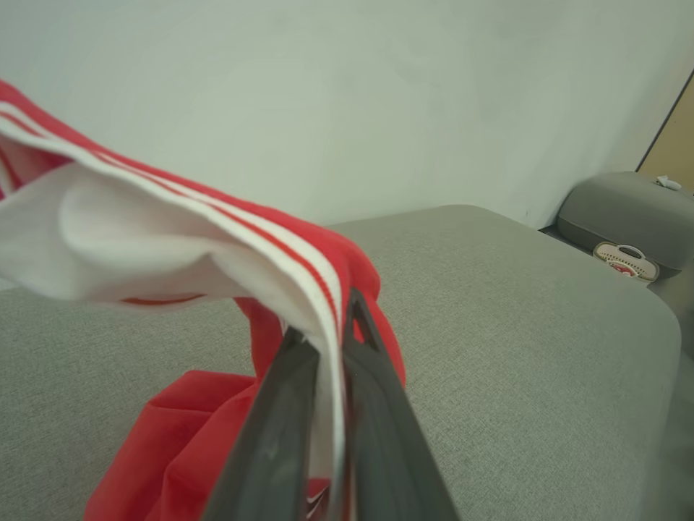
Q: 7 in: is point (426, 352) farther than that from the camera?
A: Yes
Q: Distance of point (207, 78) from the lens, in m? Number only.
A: 0.364
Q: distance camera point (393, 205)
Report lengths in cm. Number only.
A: 61.4
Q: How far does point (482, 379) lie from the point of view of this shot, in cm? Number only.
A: 30.8
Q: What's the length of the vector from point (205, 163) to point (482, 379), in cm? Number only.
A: 36.5
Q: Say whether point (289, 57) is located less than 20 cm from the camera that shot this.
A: No
